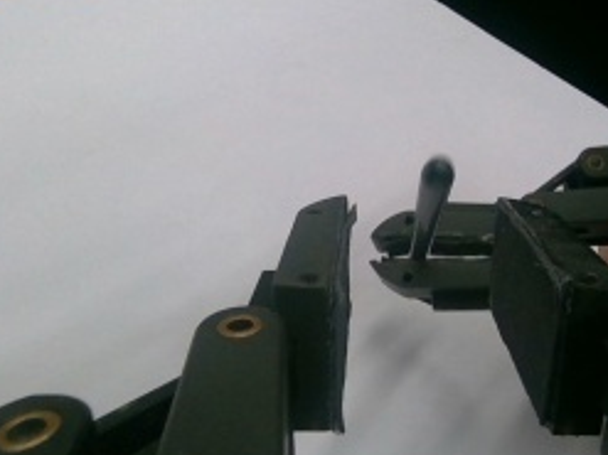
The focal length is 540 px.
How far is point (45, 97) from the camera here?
31.4cm

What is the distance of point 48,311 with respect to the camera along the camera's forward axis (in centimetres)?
22.8

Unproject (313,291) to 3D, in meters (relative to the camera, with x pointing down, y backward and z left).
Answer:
(0.009, -0.078, -0.002)

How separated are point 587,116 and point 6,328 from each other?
443 millimetres

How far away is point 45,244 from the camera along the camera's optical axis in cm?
24.9

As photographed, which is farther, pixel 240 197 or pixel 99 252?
pixel 240 197

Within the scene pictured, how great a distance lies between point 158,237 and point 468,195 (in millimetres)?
192

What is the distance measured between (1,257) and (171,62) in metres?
0.175

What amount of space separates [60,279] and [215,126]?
131 millimetres

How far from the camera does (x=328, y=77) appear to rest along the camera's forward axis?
1.291 feet

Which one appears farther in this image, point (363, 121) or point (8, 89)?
point (363, 121)

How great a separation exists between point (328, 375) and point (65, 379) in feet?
0.536

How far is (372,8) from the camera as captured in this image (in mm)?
483

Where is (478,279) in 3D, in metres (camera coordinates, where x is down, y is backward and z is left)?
(0.015, -0.145, -0.049)

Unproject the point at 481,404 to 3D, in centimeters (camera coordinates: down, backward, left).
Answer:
(8.2, -23.7, -8.2)

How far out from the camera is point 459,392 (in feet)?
0.785

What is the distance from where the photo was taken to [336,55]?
41.5 centimetres

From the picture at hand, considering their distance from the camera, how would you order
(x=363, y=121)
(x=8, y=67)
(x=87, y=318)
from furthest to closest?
(x=363, y=121)
(x=8, y=67)
(x=87, y=318)

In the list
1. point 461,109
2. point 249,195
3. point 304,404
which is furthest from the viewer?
point 461,109

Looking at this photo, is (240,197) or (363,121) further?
(363,121)

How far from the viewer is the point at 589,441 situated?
234 mm

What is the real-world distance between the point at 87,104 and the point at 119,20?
0.095 meters

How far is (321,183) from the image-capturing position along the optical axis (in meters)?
0.316
